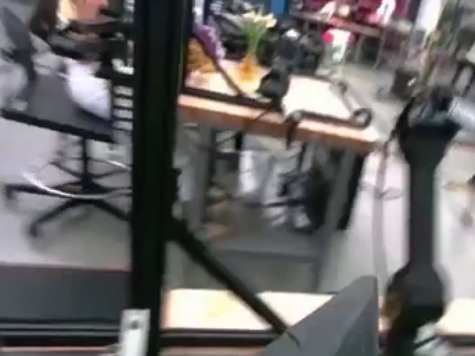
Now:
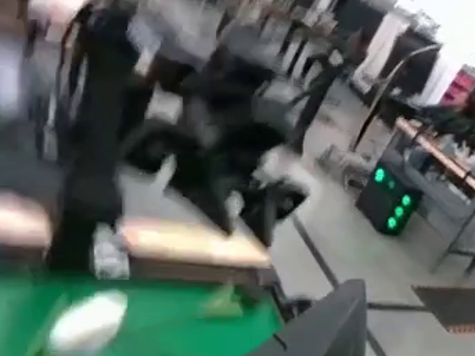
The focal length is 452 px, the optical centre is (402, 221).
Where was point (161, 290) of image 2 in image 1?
out of view
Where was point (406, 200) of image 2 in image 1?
out of view
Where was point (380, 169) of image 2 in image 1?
out of view
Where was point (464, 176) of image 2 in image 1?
out of view
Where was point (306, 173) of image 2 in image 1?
out of view
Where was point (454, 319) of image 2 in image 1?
out of view
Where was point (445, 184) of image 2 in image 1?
out of view
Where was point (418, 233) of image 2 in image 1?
out of view
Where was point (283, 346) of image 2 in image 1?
on the gripper
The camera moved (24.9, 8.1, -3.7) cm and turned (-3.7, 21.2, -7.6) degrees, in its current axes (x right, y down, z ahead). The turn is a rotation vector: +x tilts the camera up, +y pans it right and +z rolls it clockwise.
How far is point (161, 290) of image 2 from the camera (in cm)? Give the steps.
Match in image 1: out of view, so can't triangulate
Depth ≈ 79.3 cm
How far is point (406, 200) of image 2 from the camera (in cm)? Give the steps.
Match in image 1: out of view, so can't triangulate
Depth ≈ 372.7 cm
